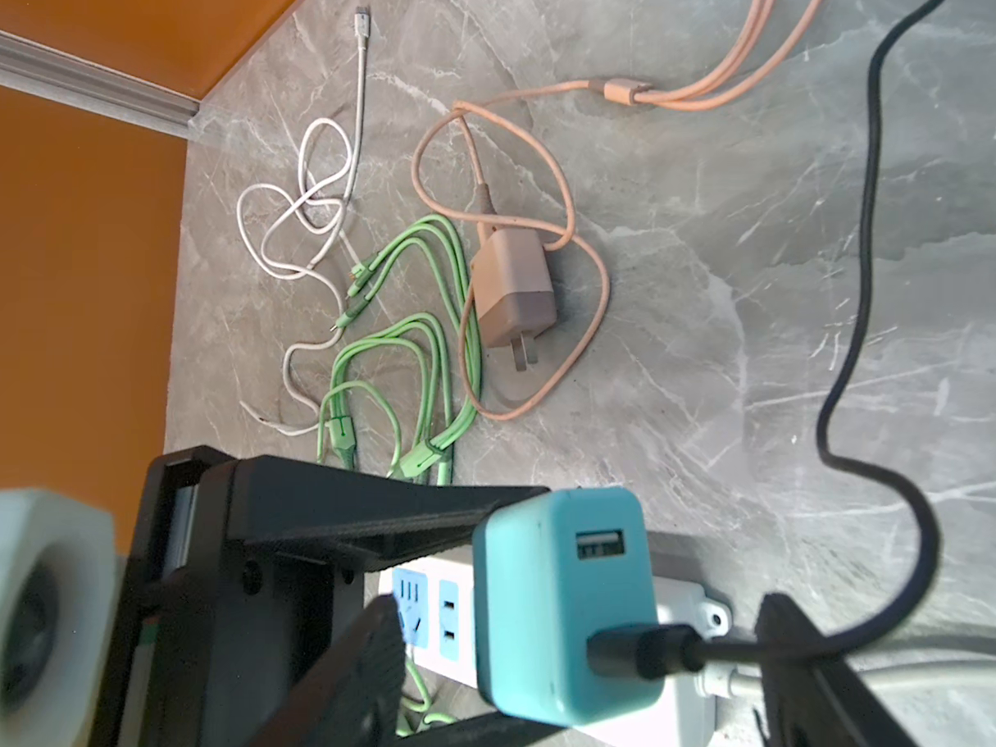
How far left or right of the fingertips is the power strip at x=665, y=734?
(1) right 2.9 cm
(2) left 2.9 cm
(1) right 2.9 cm
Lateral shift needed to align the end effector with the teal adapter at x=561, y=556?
Left 0.5 cm.
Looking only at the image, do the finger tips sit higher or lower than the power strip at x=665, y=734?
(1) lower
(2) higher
(2) higher
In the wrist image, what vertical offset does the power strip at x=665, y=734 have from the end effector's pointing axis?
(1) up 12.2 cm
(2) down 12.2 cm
(2) down 12.2 cm
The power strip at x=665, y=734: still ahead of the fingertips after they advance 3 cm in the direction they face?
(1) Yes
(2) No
(1) Yes
